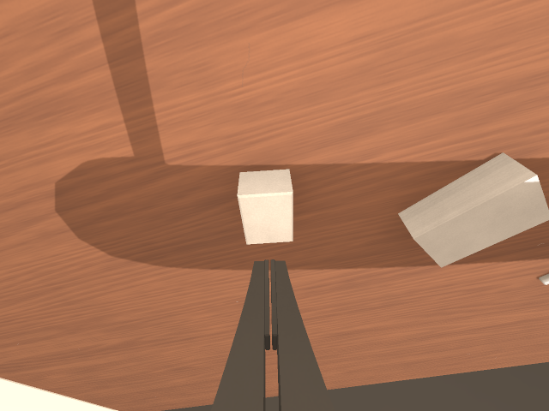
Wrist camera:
- Depth reading at the block @ (x=266, y=205) (metres)? Digits only.
= 0.135
- Please tell me whether the spot at pixel (x=85, y=162) or the spot at pixel (x=28, y=342) is farther from the camera.
= spot at pixel (x=28, y=342)
- Find the distance between the spot at pixel (x=106, y=52) and the camera. Measure in metres. Digits only.
= 0.107
- With the spot at pixel (x=297, y=104) as zero, what's the depth of the spot at pixel (x=26, y=240) (metres)? Digits only.
= 0.055
- How far is the spot at pixel (x=385, y=286) from me, looking through this camera (metres)? Digits only.
= 0.242
- Let me know whether the spot at pixel (x=51, y=251) is farther from the camera than 0.4 meters. Return a boolean.
= false
